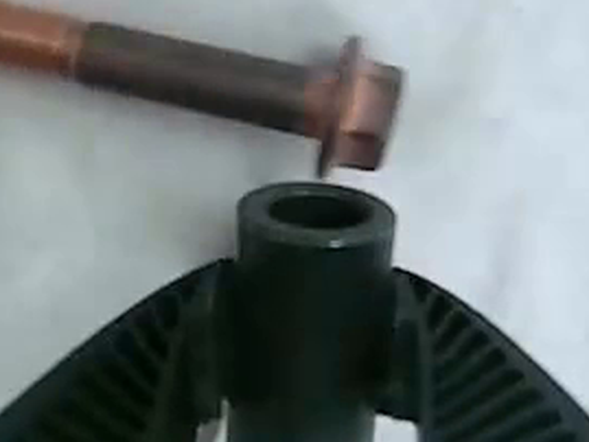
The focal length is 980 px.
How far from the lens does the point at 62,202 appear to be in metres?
0.158

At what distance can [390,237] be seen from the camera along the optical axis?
12.1 centimetres

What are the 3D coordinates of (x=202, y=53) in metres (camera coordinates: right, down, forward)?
(-0.013, -0.024, 0.139)

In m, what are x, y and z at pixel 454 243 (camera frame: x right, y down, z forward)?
(0.026, 0.004, 0.158)

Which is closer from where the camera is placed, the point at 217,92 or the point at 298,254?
the point at 298,254

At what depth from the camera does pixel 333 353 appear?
12.0cm

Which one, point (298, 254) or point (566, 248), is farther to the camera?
point (566, 248)

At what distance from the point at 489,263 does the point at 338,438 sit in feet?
0.155

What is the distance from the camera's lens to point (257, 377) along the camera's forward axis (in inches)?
4.84

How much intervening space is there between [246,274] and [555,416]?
1.56 inches

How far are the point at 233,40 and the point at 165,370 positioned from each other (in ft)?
0.188

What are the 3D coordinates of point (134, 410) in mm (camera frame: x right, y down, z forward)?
(-16, 19, 104)

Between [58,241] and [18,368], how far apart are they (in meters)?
0.025

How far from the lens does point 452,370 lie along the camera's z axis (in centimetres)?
10.9

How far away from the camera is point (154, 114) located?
0.152 m

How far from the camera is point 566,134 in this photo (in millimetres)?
150

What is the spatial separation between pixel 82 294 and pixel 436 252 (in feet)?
0.191

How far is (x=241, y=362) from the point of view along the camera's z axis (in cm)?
12.4

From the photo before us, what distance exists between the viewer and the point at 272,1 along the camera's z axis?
0.475 ft
